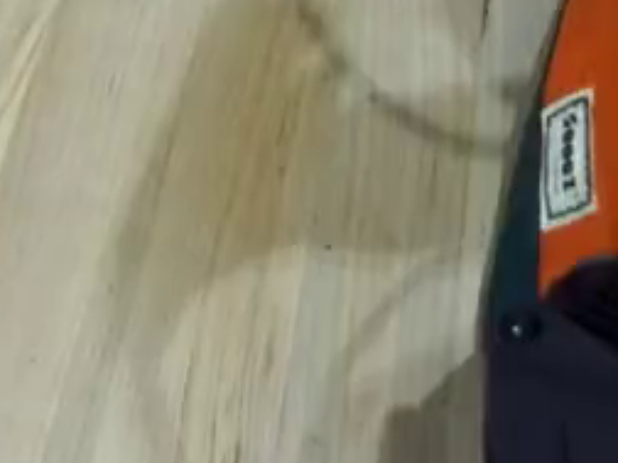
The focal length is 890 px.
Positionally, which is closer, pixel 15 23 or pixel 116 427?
pixel 116 427

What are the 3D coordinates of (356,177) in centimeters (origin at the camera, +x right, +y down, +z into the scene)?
(1.5, -1.7, 27.8)

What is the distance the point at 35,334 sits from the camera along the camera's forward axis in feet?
0.849

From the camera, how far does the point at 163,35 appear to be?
0.299 meters

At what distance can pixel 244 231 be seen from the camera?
27.1 centimetres

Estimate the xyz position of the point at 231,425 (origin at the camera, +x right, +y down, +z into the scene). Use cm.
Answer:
(-2.0, 5.2, 24.8)

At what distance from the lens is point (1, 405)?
0.251m

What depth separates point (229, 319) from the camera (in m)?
0.260

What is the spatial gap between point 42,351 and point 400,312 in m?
0.097

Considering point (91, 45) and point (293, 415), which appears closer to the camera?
point (293, 415)

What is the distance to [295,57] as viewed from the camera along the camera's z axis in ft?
0.971

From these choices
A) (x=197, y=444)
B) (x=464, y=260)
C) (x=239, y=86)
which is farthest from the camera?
(x=239, y=86)

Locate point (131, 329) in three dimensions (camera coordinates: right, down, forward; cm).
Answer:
(-4.7, 2.7, 25.9)

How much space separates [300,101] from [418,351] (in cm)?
9.0

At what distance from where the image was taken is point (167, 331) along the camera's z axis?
25.9 cm

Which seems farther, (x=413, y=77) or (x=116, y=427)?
(x=413, y=77)

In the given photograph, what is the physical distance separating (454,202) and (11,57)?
0.144 meters

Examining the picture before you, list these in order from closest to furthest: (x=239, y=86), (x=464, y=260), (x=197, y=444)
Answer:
(x=197, y=444) → (x=464, y=260) → (x=239, y=86)

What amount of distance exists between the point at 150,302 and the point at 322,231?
0.052 m

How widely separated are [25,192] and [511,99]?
15.1 cm

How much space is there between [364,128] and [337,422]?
0.094m

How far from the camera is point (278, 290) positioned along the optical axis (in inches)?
10.37

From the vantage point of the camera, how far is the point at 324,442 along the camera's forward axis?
0.246 m
